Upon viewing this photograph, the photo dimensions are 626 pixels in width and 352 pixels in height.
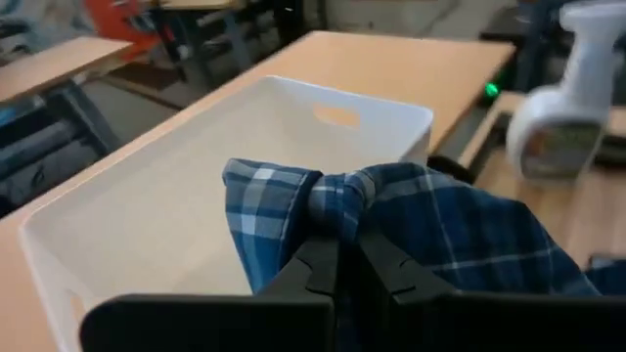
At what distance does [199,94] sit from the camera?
115.86 inches

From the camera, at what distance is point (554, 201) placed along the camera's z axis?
46.5 centimetres

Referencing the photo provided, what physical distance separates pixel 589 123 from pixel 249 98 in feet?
1.56

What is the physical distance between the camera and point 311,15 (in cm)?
326.3

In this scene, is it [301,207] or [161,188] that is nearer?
[301,207]

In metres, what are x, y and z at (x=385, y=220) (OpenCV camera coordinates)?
(0.025, 0.015, 0.113)

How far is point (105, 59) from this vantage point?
1.62 meters

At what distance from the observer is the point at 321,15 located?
3230 mm

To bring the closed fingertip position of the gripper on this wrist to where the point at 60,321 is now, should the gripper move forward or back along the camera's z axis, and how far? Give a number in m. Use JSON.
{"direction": "forward", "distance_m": 0.118}

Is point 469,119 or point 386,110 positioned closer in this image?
point 386,110

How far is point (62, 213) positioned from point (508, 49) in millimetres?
1004

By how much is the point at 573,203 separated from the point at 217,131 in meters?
0.53

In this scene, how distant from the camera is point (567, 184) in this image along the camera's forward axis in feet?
1.58

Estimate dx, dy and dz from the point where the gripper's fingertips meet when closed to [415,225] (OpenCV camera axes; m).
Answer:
(0.026, -0.002, 0.005)

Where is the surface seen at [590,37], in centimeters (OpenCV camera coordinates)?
(33.2, -17.1, 37.9)

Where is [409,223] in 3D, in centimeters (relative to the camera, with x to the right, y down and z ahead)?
(3.4, 1.6, 11.4)

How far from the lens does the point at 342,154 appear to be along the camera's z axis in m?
0.46

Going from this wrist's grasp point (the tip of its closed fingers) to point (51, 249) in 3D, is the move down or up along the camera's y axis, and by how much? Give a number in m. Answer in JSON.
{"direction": "down", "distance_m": 0.060}

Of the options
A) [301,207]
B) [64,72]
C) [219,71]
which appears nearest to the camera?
[301,207]

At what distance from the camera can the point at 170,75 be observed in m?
3.48

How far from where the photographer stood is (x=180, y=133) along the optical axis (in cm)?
44.1

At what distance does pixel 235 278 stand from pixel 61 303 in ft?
0.77

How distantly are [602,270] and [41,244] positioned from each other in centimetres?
63.4

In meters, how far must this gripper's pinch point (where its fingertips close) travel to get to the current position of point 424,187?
0.04

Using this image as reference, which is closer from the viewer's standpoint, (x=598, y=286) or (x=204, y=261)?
(x=598, y=286)

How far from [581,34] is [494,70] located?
1.340 feet

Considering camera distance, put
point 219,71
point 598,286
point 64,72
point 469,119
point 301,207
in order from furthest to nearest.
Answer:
point 219,71, point 64,72, point 469,119, point 598,286, point 301,207
